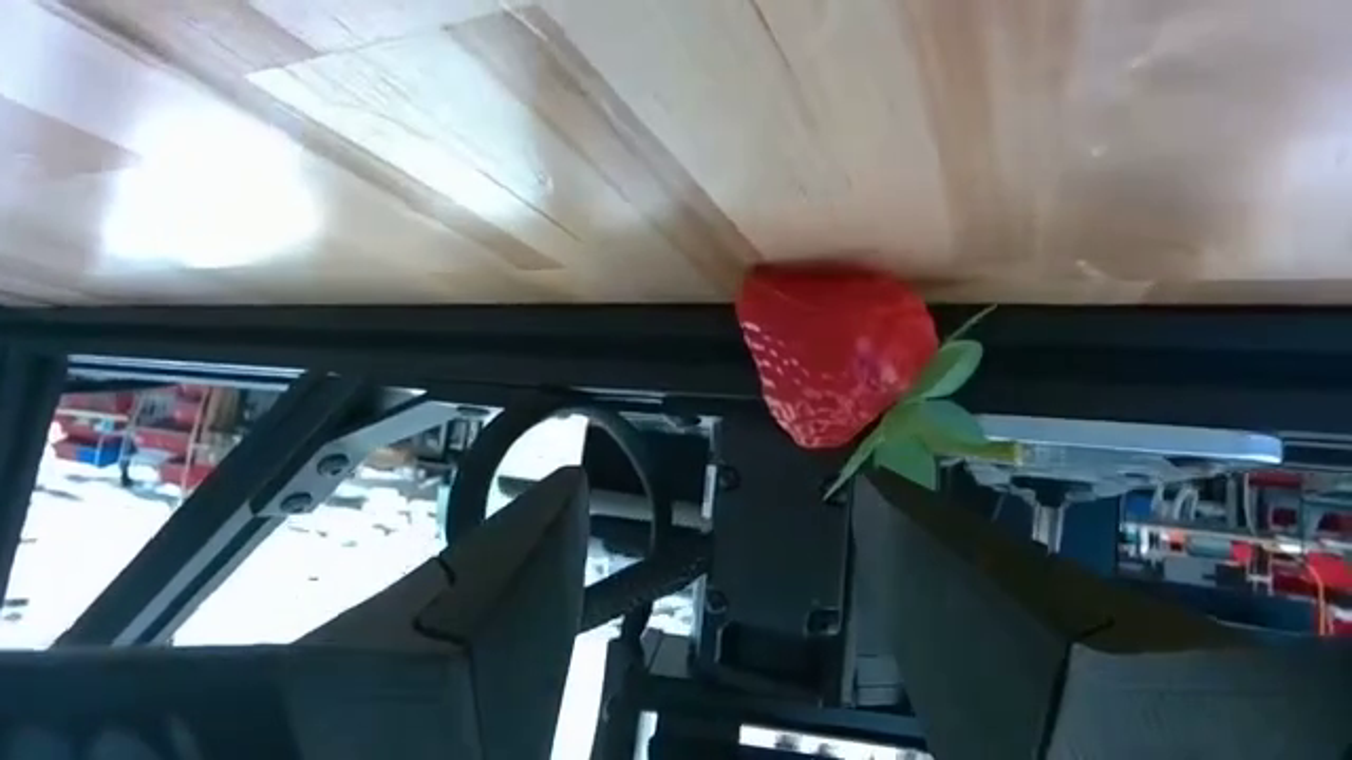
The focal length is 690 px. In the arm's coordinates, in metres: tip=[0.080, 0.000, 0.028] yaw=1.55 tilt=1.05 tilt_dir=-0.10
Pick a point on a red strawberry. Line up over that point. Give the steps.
Red strawberry: pixel (837, 326)
Where the gripper would land: (772, 241)
Offset right in the image ≈ 0.013 m
Offset up in the image ≈ -0.002 m
Image right, in the arm's axes = (cos(yaw), sin(yaw)) = (cos(1.55), sin(1.55)) = (0.021, 1.000)
Image up, in the arm's axes = (-sin(yaw), cos(yaw)) = (-1.000, 0.021)
Move = offset right × image right + offset up × image up = 0.013 × (0.021, 1.000) + (-0.002) × (-1.000, 0.021) = (0.002, 0.013) m
Target = tip + move = (0.080, 0.000) + (0.002, 0.013) = (0.082, 0.013) m
Distance to move = √(0.002² + 0.013²) = 0.013 m
Lined up to begin with (within 0.02 m)? 0.013 < 0.02, so yes
